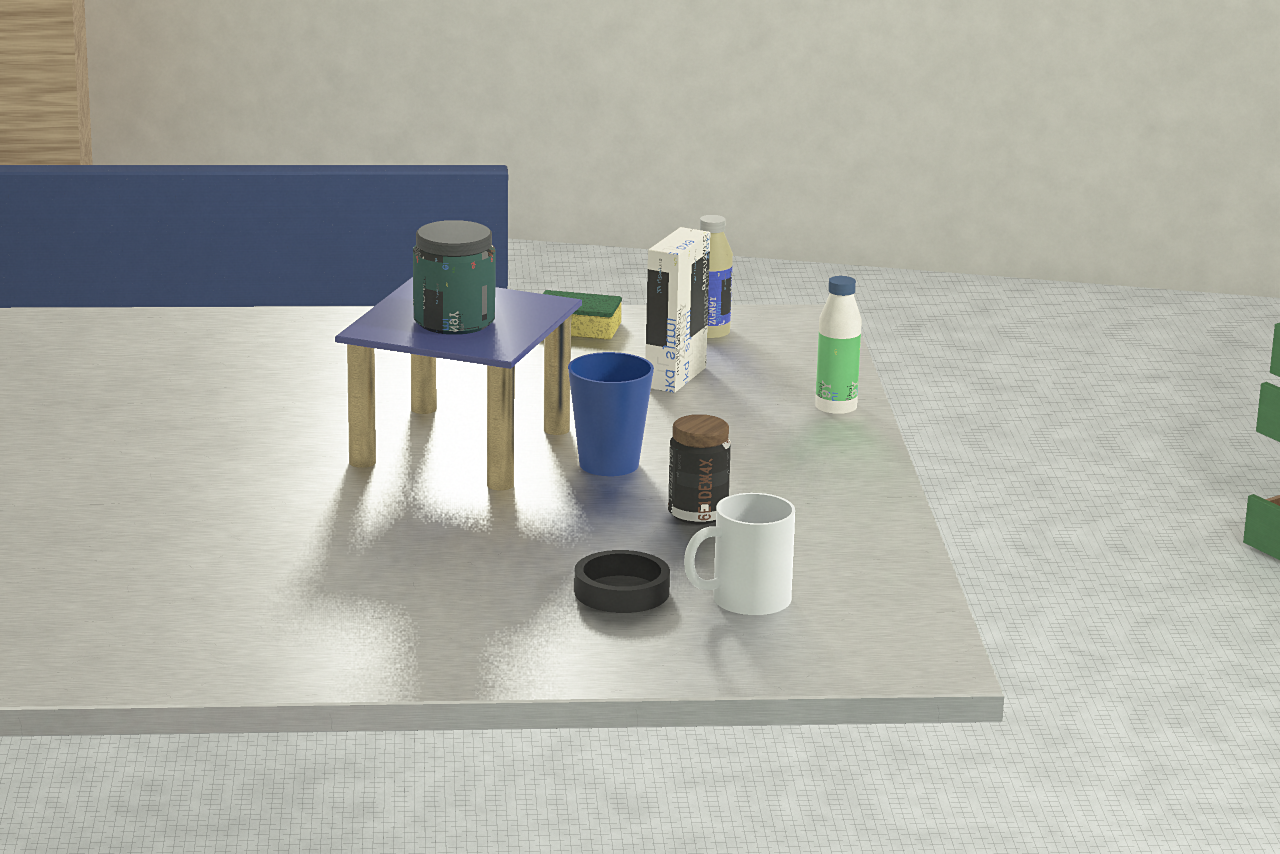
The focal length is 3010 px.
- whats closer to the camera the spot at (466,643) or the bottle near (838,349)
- The spot at (466,643)
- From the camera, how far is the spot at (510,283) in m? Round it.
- 5.6 metres
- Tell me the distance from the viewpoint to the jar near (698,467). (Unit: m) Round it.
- 3.1 metres
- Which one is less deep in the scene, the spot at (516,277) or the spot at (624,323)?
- The spot at (624,323)
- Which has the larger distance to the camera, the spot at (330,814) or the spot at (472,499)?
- The spot at (330,814)
